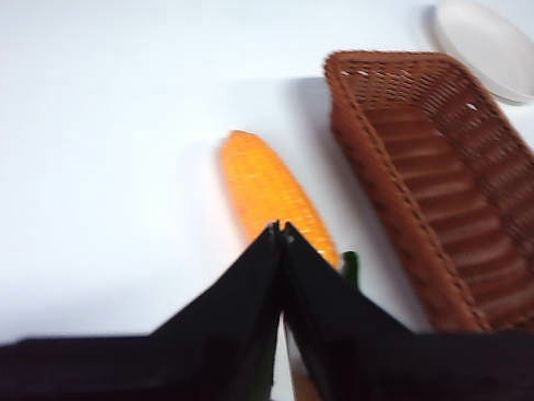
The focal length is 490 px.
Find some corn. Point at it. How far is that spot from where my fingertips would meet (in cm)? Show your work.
Where the fingertips would meet: at (279, 239), depth: about 13.3 cm
Corn: at (274, 196), depth: about 33.4 cm
Forward = object depth - fingertip depth = 33.4 - 13.3 = 20.1 cm
Right of the fingertips: about -0.4 cm
Down from the fingertips: about 1.1 cm
Total distance = sqrt(forward^2 + right^2 + down^2) = sqrt(20.1^2 + (-0.4)^2 + 1.1^2) = 20.1 cm
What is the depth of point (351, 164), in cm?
44.5
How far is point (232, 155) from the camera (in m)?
0.359
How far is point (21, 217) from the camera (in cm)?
30.8
